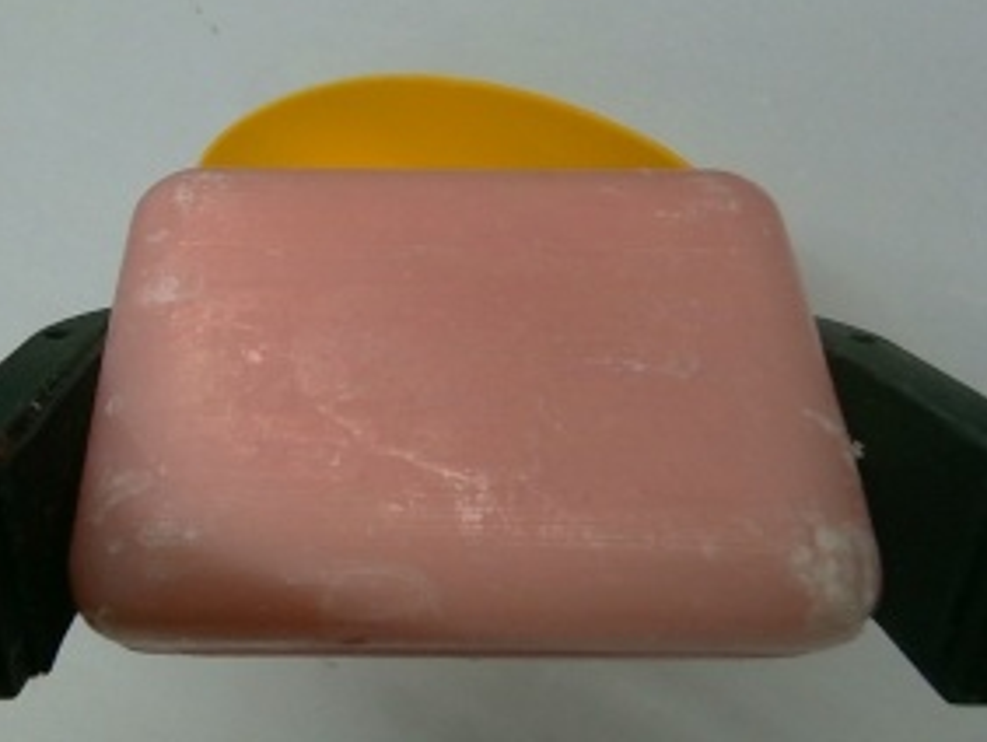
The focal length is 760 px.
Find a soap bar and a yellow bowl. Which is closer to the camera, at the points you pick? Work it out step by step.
Soap bar: at (470, 439), depth ≈ 6.7 cm
Yellow bowl: at (393, 120), depth ≈ 17.8 cm
Depths: 6.7 < 17.8
Closer to the camera: soap bar
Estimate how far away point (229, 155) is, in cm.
18.0
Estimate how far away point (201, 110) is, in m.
0.262
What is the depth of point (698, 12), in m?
0.229
